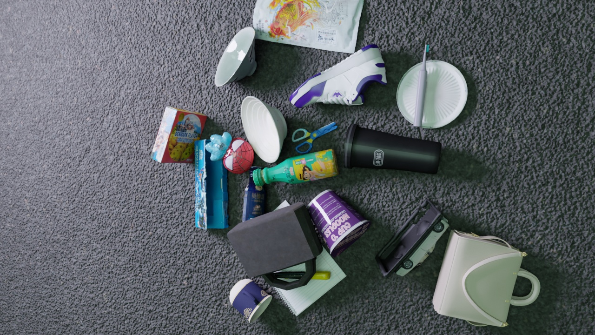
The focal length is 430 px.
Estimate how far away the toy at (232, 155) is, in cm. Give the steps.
Edges: (210, 139), (252, 164)
Real span parallel to the image plane ≈ 12.9 cm
Span in pixels = √((252 - 210)² + (164 - 139)²) = 49 px
Depth = focal length × real span / span in pixels = 430 × 12.9 / 49 = 113.2 cm
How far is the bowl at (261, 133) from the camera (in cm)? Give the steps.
Edges: (250, 96), (272, 163)
Real span parallel to the image plane ≈ 17.9 cm
Span in pixels = √((272 - 250)² + (163 - 96)²) = 71 px
Depth = focal length × real span / span in pixels = 430 × 17.9 / 71 = 108.4 cm
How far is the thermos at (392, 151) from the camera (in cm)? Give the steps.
Edges: (344, 145), (440, 152)
Real span parallel to the image plane ≈ 22.2 cm
Span in pixels = √((440 - 344)² + (152 - 145)²) = 96 px
Depth = focal length × real span / span in pixels = 430 × 22.2 / 96 = 99.4 cm
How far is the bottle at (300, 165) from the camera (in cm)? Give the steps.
Edges: (252, 178), (336, 161)
Real span parallel to the image plane ≈ 21.2 cm
Span in pixels = √((336 - 252)² + (178 - 161)²) = 86 px
Depth = focal length × real span / span in pixels = 430 × 21.2 / 86 = 106.0 cm
